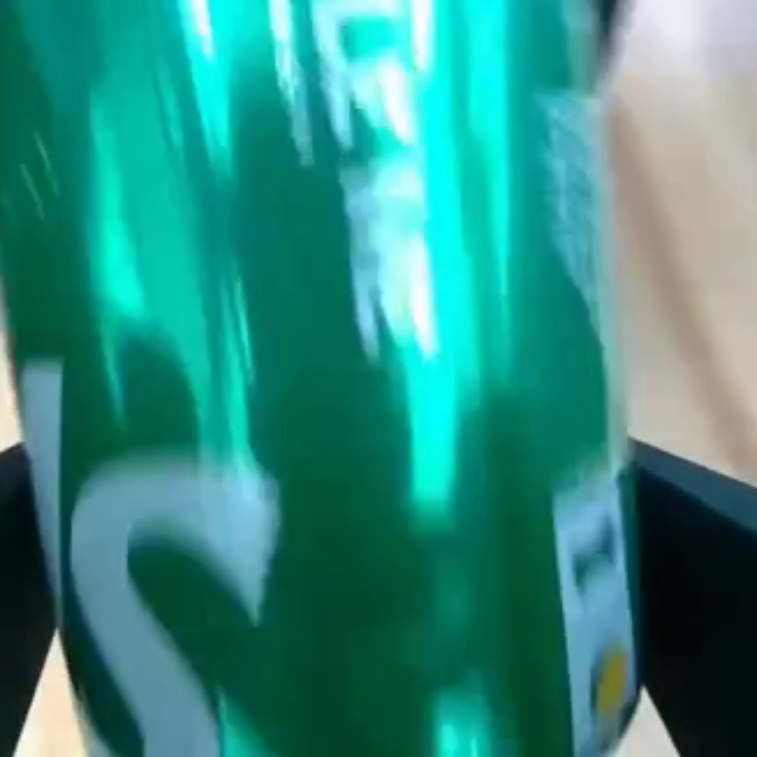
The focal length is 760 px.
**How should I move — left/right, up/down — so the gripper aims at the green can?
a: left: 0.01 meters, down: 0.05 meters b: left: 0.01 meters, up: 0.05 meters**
b

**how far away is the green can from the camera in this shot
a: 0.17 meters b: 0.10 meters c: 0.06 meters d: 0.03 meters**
c

